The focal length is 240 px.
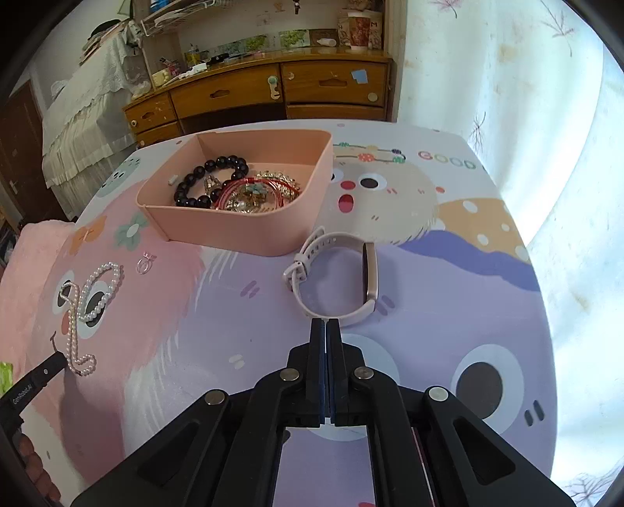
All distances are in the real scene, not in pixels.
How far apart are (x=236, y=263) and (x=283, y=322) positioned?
65 millimetres

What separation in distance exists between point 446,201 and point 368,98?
2.072 feet

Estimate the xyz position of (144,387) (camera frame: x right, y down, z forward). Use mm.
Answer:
(-135, 91, 127)

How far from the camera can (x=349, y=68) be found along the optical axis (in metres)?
0.546

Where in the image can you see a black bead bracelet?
(206, 179)

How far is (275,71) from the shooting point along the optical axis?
0.582 m

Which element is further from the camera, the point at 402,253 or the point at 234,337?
the point at 402,253

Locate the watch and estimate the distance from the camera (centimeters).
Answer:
(335, 281), 17.2 centimeters

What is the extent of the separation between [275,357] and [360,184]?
0.587ft

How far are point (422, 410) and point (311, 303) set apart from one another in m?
0.111

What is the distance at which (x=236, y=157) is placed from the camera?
25.5 cm

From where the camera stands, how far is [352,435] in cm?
11.4

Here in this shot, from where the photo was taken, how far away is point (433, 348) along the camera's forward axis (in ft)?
0.459

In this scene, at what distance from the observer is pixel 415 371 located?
0.133 m

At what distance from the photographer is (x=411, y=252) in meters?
0.183

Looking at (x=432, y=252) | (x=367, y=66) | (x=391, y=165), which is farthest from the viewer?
(x=367, y=66)

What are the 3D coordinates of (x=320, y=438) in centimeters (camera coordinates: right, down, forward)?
(-0.1, 10.0, 11.4)

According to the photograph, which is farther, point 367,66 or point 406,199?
point 367,66

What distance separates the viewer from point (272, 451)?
4.3 cm
